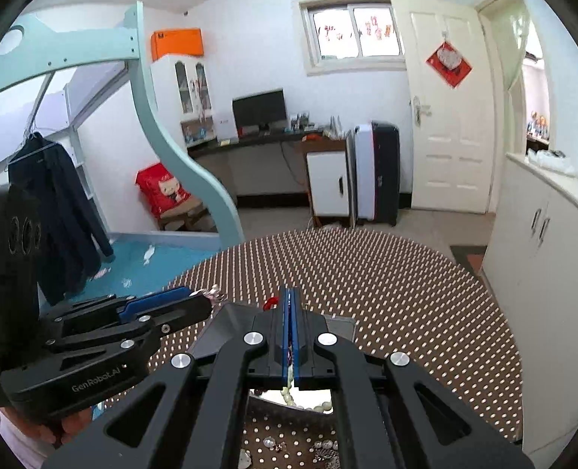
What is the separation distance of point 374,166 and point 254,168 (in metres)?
1.297

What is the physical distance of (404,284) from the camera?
0.303m

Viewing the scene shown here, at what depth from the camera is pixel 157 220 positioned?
1.752m

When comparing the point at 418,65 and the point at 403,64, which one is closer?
the point at 418,65

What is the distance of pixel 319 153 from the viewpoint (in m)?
1.462

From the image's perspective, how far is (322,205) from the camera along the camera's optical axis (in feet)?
5.482

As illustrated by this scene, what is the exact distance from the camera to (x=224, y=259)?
17.29 inches

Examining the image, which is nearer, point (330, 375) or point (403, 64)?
point (330, 375)

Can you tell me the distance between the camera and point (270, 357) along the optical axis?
0.072 metres

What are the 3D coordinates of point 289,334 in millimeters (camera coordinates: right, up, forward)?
(0, -40, 87)

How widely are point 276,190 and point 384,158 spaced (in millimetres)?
1249

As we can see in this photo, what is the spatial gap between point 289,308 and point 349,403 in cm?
6.1

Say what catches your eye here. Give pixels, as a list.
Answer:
- red cord [271, 301]

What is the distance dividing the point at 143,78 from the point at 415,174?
2050 millimetres

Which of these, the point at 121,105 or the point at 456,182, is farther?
the point at 456,182

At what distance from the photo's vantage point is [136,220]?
155.4cm

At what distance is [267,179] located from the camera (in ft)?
7.824

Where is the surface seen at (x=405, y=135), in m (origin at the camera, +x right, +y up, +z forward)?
(1.019, 0.864, 1.706)
